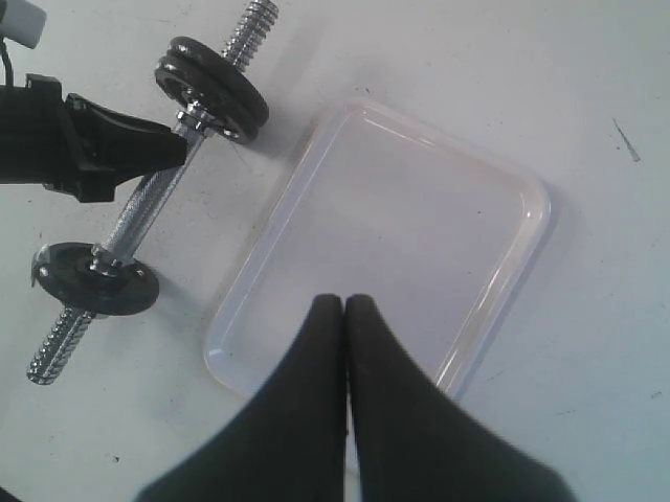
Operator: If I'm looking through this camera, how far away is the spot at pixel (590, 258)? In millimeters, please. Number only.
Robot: 400
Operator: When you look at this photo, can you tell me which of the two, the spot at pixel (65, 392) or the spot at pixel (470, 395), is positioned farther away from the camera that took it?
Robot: spot at pixel (65, 392)
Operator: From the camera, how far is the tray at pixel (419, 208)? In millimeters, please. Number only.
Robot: 433
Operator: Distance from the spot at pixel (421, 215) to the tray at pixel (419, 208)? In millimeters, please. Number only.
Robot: 7
